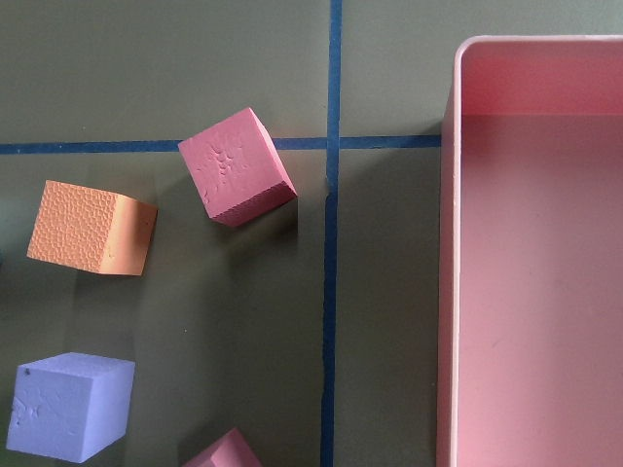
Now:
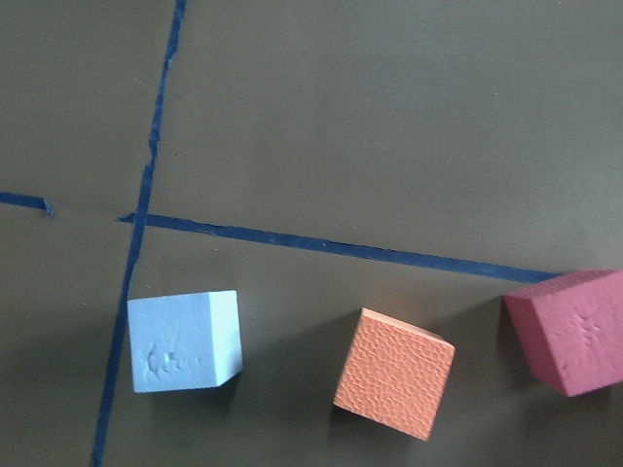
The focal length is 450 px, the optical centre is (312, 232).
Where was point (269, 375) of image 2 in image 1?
[22, 265]
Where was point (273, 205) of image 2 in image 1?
[17, 121]
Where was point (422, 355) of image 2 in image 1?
[93, 204]
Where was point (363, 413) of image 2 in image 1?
[49, 260]
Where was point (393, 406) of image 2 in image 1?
[72, 249]
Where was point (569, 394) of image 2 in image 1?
[211, 216]
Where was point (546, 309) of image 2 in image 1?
[188, 150]
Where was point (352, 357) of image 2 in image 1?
[40, 216]
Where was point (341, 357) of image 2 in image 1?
hidden
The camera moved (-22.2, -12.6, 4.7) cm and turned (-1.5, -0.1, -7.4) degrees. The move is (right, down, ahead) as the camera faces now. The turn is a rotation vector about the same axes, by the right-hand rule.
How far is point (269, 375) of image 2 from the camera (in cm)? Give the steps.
Match in image 1: (22, 265)
Lens distortion: small
With the camera's turn undone = (22, 265) rotated by (1.5, 0.1, 7.4) degrees = (22, 216)
Parallax in x = 22 - 269 = -247 px
Pixels from centre = 22 - 312 = -290 px
Depth = (focal length * move right - pixels from centre * move ahead) / parallax = (450 * (-22.2) - (-290) * 4.7) / (-247) = (-9990 - (-1363)) / (-247) = -8627 / (-247) = 34.9 cm
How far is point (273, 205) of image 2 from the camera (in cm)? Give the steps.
Match in image 1: (17, 121)
Lens distortion: small
With the camera's turn undone = (17, 121) rotated by (1.5, 0.1, 7.4) degrees = (33, 71)
Parallax in x = 33 - 273 = -240 px
Pixels from centre = 33 - 312 = -279 px
Depth = (focal length * move right - pixels from centre * move ahead) / parallax = (450 * (-22.2) - (-279) * 4.7) / (-240) = (-9990 - (-1311.3)) / (-240) = -8678.7 / (-240) = 36.2 cm
